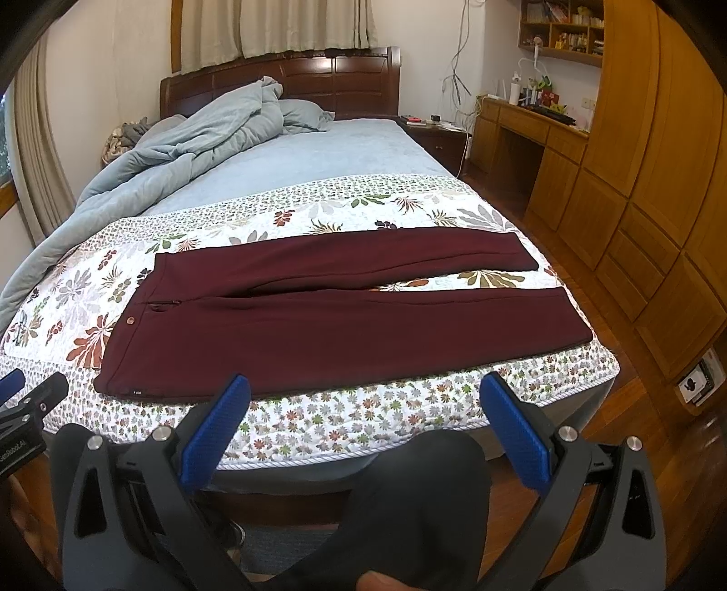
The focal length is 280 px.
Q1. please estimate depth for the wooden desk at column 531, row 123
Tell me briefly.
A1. Estimated at 131.8 centimetres.

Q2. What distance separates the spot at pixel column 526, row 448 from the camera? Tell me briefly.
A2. Around 6.9 centimetres.

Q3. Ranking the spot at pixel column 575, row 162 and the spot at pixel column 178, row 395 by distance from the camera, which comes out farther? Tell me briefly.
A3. The spot at pixel column 575, row 162 is farther.

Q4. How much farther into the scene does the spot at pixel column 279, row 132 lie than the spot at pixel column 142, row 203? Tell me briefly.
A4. 49.8 centimetres farther.

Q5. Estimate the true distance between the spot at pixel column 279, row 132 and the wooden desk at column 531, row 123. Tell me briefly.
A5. I'd say 157.6 centimetres.

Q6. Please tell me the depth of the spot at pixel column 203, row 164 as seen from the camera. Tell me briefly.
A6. Somewhere near 98.8 centimetres.

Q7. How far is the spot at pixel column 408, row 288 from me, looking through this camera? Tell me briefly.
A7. Approximately 47.6 centimetres.

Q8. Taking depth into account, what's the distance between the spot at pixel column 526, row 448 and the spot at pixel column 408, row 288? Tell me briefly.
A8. 41.3 centimetres

